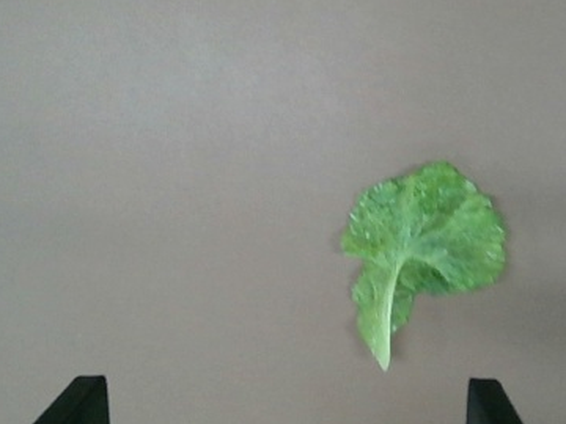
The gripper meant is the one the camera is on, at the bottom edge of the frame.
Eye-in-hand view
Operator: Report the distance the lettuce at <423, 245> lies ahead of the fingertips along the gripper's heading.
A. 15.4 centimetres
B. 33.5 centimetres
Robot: B
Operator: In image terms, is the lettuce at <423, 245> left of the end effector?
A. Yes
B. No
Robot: B
